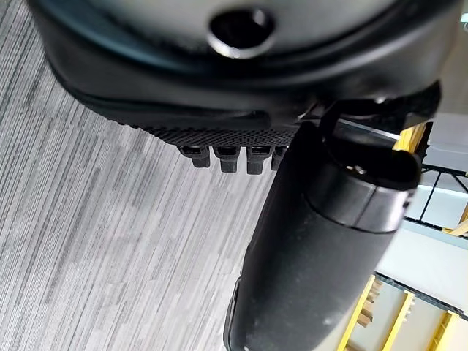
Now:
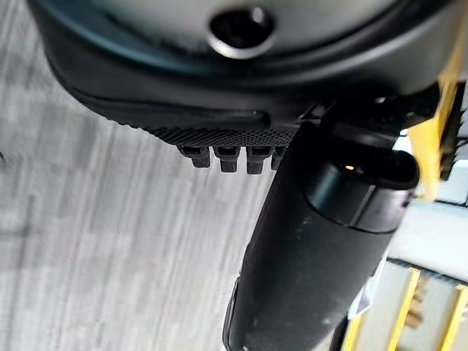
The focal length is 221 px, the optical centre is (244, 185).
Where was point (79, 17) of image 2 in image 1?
on the gripper
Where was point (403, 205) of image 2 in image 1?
on the gripper
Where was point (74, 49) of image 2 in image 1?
on the gripper
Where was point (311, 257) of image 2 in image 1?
on the gripper
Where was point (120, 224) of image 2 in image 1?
[156, 201]
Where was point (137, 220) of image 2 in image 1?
[168, 200]
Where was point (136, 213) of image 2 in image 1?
[169, 194]
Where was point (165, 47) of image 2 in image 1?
on the gripper
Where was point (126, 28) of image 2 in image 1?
on the gripper
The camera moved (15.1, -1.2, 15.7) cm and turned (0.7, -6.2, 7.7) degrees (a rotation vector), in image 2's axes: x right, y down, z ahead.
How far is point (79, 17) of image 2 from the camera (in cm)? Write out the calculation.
Match in image 1: it moves with the camera, so can't triangulate
Estimated depth ≈ 3.9 cm
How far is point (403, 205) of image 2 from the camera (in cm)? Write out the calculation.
Match in image 1: it moves with the camera, so can't triangulate
Estimated depth ≈ 5.7 cm
